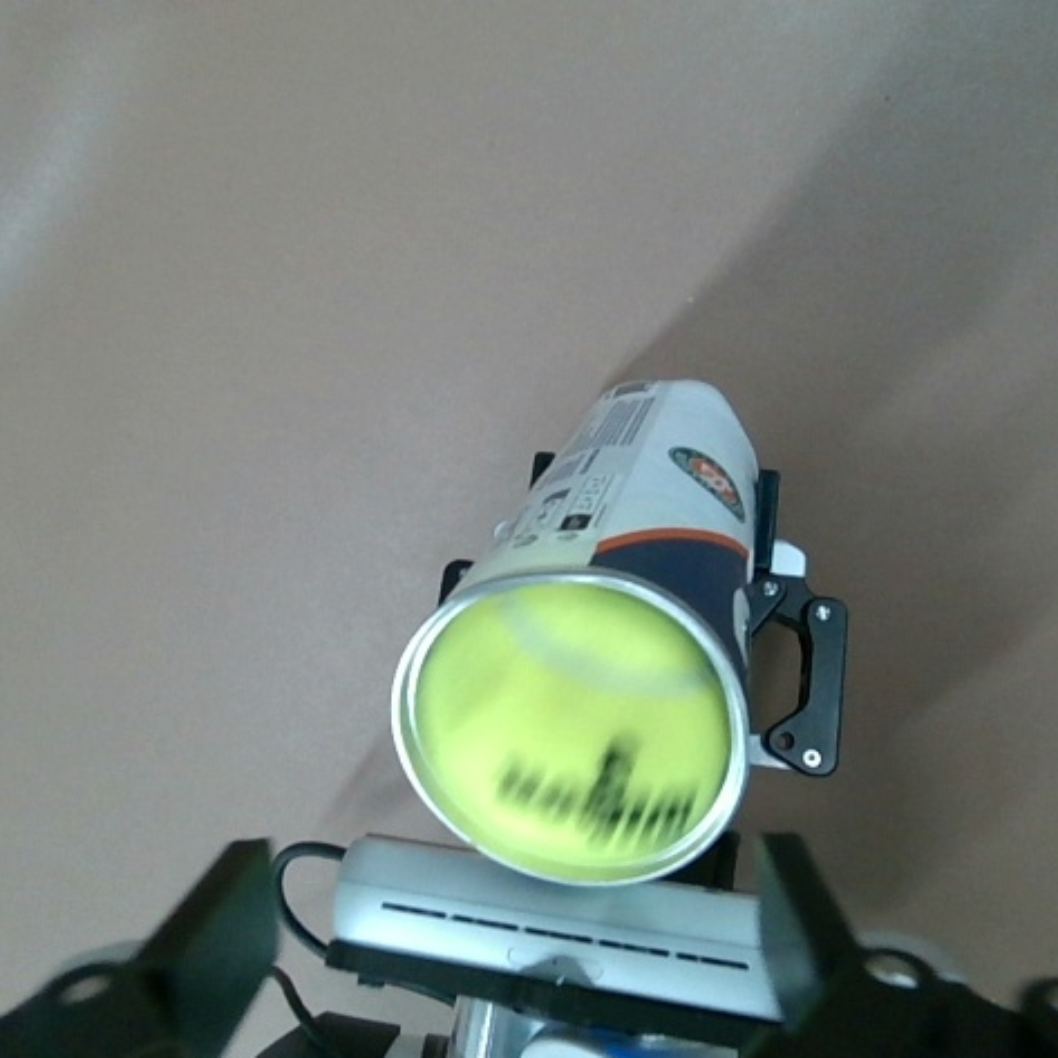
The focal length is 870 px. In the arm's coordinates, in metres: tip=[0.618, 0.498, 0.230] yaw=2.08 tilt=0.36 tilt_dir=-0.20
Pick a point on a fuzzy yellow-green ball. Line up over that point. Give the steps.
Fuzzy yellow-green ball: at (571, 725)
Spot straight below the gripper: (556, 762)
Error right in the picture ≈ 0.003 m
Error up in the picture ≈ 0.009 m
Picture right, in the arm's axes = (cos(yaw), sin(yaw)) = (cos(2.08), sin(2.08)) = (-0.487, 0.873)
Picture up, in the arm's axes = (-sin(yaw), cos(yaw)) = (-0.873, -0.487)
Move = error right × picture right + error up × picture up = 0.003 × (-0.487, 0.873) + 0.009 × (-0.873, -0.487) = (-0.009, -0.002) m
Target = tip + move = (0.618, 0.498) + (-0.009, -0.002) = (0.609, 0.496) m
Length of the move = √((-0.009)² + (-0.002)²) = 0.009 m
Lined up already (within 0.02 m)? 0.009 < 0.02, so yes
